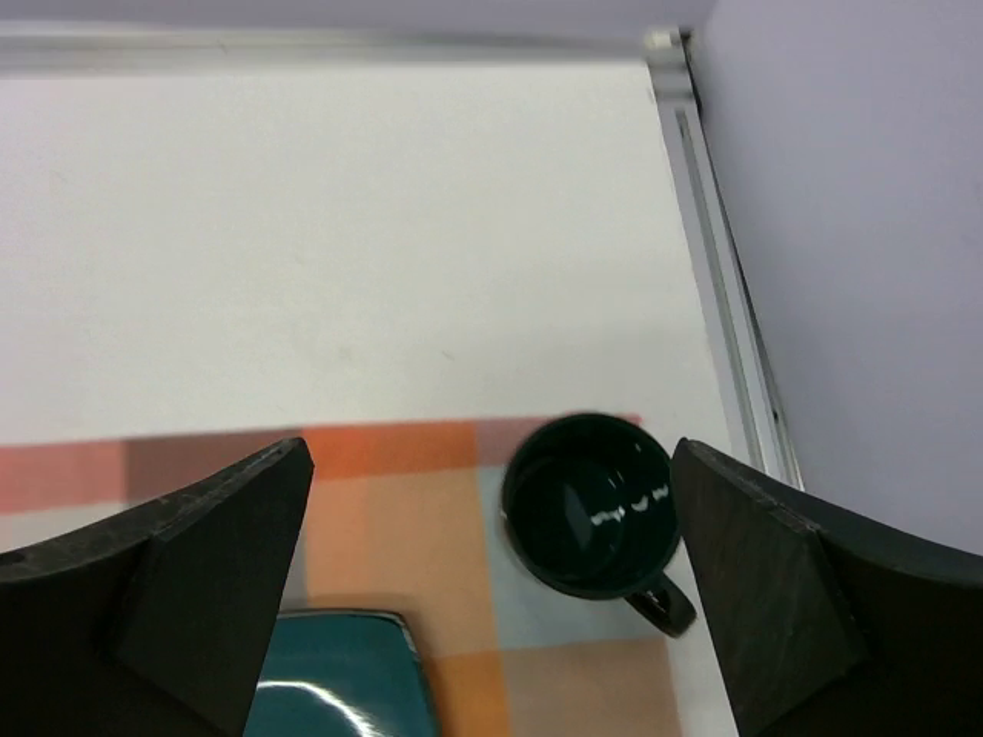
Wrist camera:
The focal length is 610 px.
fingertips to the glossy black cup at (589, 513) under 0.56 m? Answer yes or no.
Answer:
yes
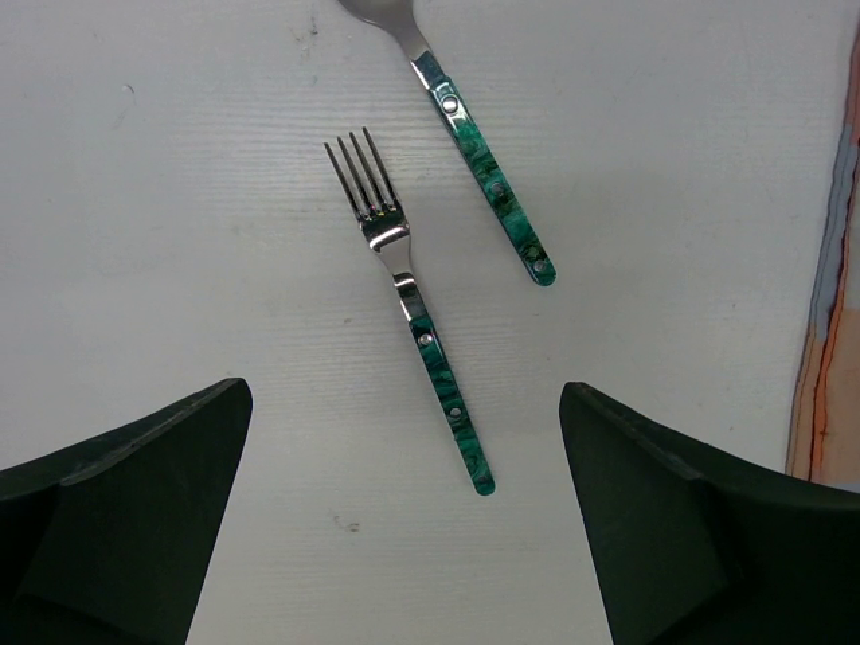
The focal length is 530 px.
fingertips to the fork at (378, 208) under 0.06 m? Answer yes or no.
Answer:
no
